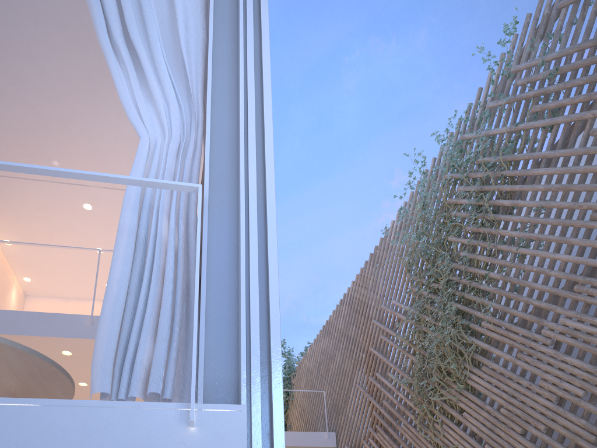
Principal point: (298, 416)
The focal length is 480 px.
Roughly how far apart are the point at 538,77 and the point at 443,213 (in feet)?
3.00

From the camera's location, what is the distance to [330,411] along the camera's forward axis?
5425mm

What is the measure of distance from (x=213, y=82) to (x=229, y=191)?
37 centimetres

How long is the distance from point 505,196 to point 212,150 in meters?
2.30

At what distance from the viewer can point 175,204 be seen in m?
1.14

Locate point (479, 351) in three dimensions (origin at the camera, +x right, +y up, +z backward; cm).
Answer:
(110, 40, -293)

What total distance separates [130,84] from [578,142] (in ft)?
13.4

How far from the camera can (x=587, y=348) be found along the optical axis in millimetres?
2173

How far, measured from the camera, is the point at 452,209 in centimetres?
328

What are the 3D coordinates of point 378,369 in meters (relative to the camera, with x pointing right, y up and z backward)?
(0.72, 0.43, -4.37)

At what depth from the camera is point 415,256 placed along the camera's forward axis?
3.70 metres

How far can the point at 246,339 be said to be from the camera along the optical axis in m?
0.95

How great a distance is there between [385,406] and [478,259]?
1539mm

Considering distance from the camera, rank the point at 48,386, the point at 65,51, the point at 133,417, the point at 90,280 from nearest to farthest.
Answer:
1. the point at 133,417
2. the point at 48,386
3. the point at 65,51
4. the point at 90,280

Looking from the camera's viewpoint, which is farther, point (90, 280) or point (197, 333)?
point (90, 280)

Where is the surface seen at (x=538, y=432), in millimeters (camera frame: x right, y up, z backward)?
(1210, -78, -2420)

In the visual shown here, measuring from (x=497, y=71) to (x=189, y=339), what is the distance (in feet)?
10.3

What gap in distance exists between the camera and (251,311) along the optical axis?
963 millimetres

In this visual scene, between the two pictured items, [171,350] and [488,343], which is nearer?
[171,350]

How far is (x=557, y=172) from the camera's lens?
2.41 metres

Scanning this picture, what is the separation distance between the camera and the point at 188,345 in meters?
1.07

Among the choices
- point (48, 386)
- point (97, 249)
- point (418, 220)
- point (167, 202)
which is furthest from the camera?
point (418, 220)

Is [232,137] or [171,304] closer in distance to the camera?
[171,304]
